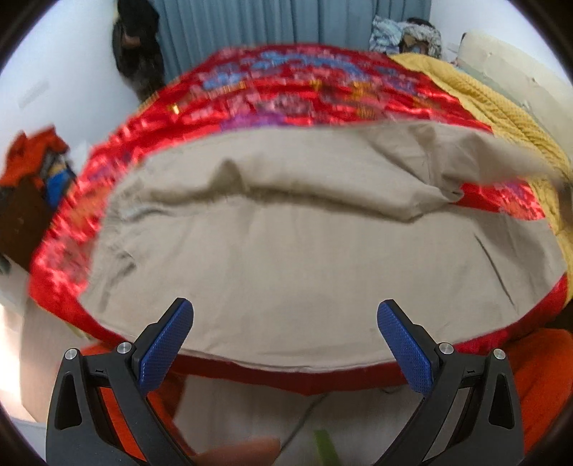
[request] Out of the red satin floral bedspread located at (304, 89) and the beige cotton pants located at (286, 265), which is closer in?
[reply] The beige cotton pants.
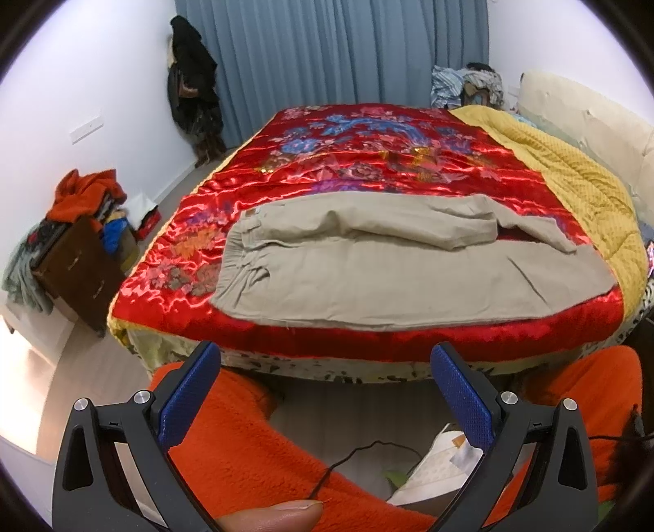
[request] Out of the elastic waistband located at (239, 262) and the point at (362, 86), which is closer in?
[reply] The elastic waistband located at (239, 262).
